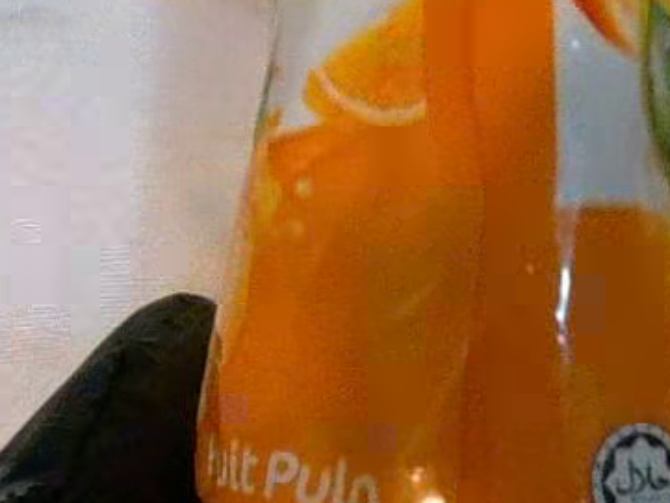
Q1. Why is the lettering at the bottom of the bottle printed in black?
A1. The lettering at the bottom isn't black; it is a pale, whitish colour.

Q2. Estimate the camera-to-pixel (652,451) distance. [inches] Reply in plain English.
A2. From where the picture was taken, pixel (652,451) is about 2.3in away.

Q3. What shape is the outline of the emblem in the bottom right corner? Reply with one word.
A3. Round

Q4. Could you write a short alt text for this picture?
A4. Close-up of a bottle with an orange fruit design, with a dark gripper tip at the lower left.

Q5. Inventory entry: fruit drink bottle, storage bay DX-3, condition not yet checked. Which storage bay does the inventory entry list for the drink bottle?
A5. The entry lists storage bay DX-3.

